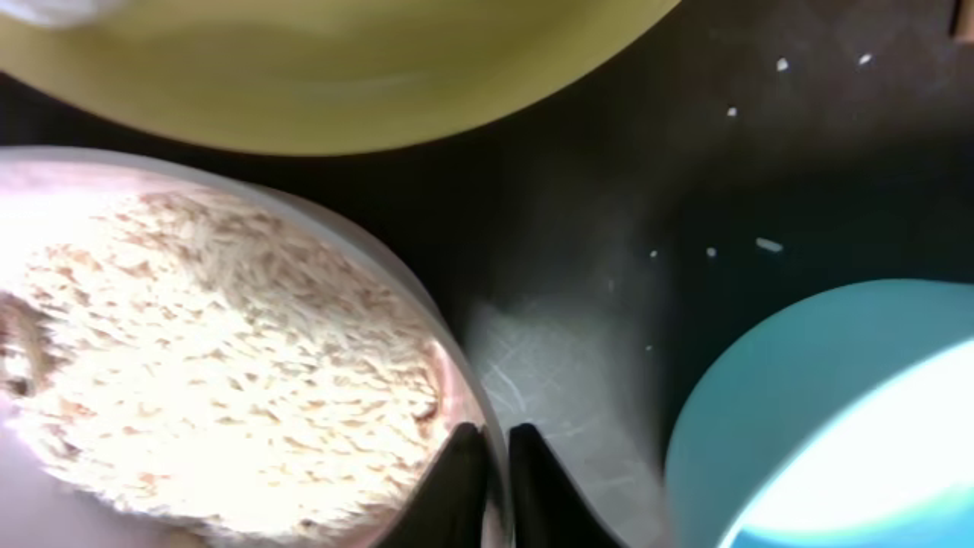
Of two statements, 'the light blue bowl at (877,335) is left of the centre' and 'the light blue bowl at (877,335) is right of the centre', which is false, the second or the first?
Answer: the first
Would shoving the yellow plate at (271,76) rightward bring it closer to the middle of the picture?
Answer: yes
